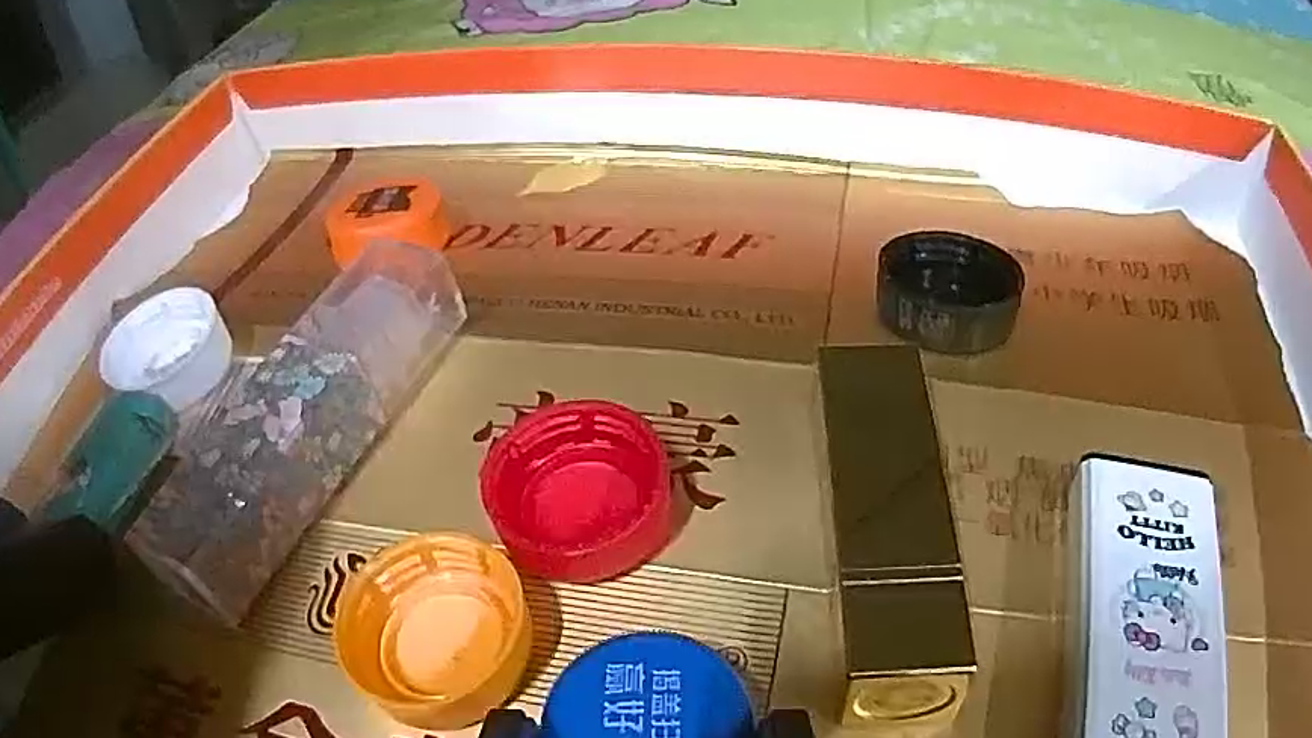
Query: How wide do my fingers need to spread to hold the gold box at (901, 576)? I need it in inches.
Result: 0.7 inches.
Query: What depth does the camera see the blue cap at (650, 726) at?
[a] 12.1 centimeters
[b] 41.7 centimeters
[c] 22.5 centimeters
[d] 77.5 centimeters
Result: a
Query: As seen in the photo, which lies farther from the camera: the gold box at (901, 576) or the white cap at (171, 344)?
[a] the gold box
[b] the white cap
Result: b
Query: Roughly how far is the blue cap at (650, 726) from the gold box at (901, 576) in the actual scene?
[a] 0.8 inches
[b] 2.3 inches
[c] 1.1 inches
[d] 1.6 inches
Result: d
